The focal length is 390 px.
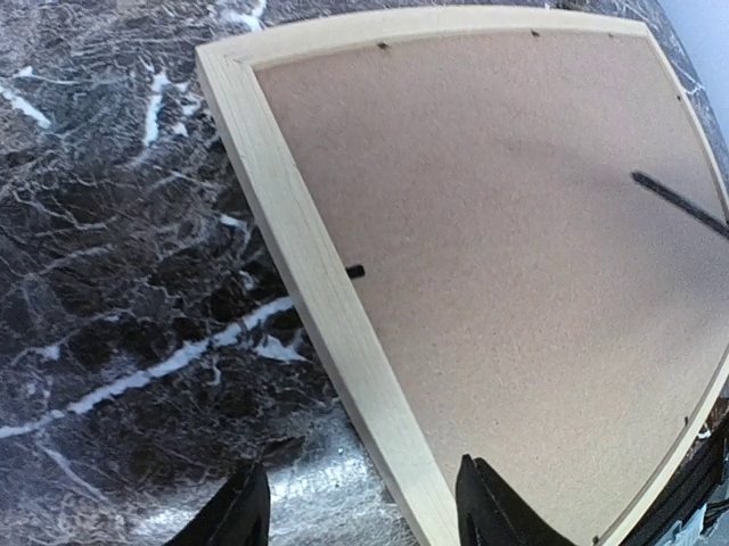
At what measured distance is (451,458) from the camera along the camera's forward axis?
0.481ft

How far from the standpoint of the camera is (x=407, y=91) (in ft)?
0.539

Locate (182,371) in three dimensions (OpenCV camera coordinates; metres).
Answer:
(-0.067, 0.038, 0.139)

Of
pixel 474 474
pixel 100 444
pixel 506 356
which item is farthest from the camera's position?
pixel 506 356

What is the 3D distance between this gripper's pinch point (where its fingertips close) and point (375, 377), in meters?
0.048

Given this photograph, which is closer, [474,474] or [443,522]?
[474,474]

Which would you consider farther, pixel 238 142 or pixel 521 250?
pixel 521 250

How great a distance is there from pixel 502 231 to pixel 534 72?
113mm

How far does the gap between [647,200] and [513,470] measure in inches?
7.99

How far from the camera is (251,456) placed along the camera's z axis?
0.466 feet

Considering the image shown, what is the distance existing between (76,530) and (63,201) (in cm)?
14.2

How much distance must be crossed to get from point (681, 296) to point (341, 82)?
0.903 feet

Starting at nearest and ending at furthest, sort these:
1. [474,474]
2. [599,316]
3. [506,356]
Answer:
[474,474] → [506,356] → [599,316]

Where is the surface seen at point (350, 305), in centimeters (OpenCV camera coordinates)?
(-0.2, 1.1, 13.8)

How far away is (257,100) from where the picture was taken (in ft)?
0.450

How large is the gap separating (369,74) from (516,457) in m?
0.187

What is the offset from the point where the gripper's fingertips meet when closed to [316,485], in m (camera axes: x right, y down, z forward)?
(-0.019, 0.035, 0.056)

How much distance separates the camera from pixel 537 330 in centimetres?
16.8

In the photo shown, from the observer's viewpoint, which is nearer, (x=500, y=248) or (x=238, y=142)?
(x=238, y=142)

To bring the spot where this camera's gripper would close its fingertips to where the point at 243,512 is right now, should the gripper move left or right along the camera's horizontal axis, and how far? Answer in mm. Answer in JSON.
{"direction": "left", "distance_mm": 25}

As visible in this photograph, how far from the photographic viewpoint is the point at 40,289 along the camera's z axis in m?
0.124

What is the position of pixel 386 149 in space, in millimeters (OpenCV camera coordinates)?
(13, -52, 156)

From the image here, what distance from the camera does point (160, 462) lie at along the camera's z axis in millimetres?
130

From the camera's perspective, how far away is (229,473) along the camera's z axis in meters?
0.138

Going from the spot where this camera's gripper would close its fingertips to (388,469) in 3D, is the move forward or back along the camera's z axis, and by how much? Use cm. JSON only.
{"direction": "forward", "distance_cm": 4.3}

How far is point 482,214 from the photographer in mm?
167

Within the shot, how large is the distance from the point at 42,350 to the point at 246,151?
0.116 m
